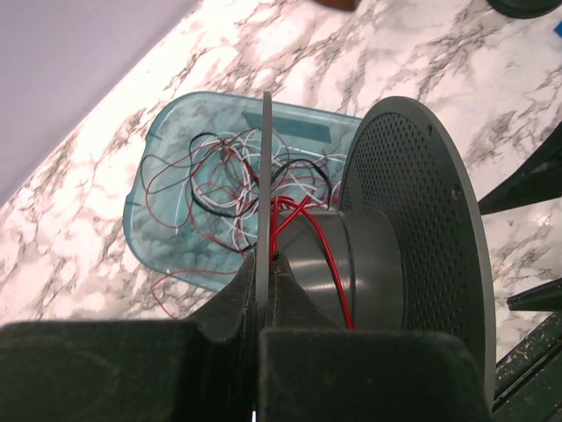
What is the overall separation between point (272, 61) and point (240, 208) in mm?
241

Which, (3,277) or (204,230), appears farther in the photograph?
(3,277)

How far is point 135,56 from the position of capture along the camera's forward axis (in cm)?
59.4

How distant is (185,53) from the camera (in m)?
0.582

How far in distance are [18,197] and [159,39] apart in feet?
1.243

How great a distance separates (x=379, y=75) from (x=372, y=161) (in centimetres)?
36.8

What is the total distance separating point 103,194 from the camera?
575 mm

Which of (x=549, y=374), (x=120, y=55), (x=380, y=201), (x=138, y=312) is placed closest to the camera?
(x=380, y=201)

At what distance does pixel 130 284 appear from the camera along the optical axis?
21.31 inches

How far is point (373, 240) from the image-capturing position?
17.1cm

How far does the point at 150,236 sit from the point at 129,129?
213 mm

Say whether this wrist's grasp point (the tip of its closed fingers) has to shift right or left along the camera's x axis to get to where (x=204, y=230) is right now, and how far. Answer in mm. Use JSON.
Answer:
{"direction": "left", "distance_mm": 115}

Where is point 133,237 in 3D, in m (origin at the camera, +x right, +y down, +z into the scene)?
(-0.200, 0.030, 0.458)

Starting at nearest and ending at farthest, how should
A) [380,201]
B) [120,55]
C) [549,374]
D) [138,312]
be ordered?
[380,201], [549,374], [138,312], [120,55]

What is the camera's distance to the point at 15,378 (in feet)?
0.101

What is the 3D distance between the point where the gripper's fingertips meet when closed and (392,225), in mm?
70

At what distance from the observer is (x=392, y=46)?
1.675 ft

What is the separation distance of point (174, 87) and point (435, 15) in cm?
42.3

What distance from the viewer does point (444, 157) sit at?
0.137m

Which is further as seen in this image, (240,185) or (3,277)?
(3,277)

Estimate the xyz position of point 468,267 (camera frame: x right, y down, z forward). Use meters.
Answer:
(0.068, 0.019, 0.125)

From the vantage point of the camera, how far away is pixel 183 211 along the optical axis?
0.539 meters

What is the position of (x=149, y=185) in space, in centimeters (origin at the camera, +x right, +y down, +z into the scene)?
(-18.6, -4.1, 47.9)

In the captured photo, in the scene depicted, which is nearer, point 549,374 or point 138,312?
point 549,374

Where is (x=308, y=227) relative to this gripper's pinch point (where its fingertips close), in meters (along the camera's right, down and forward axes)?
(0.019, -0.013, 0.026)

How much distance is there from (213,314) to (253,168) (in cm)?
44.6

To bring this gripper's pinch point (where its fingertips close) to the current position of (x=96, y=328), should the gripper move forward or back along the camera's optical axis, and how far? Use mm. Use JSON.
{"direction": "back", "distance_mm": 115}
